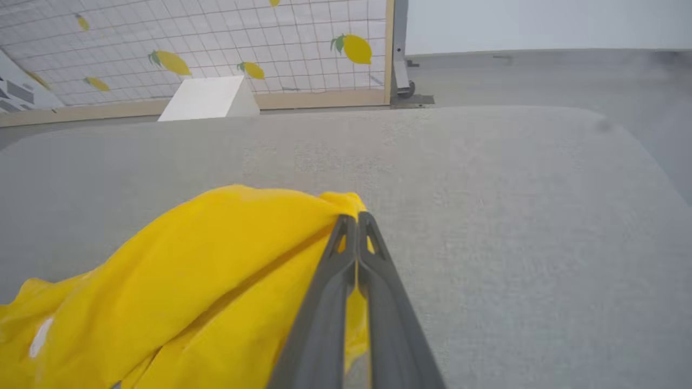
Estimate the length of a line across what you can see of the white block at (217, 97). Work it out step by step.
Actual span ≈ 25.7 cm
Edge pixels: (170, 100), (253, 95)
Apparent span = √((253 − 170)² + (100 − 95)²) = 83 px
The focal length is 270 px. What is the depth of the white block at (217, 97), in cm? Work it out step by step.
Depth = focal length × actual span ÷ apparent span = 270 × 25.7 ÷ 83 = 83.6 cm
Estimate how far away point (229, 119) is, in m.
0.41
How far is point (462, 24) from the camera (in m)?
0.87
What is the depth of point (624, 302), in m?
0.23
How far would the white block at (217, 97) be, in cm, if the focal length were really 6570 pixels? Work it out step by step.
Depth = focal length × actual span ÷ apparent span = 6570 × 25.7 ÷ 83 = 2034.3 cm
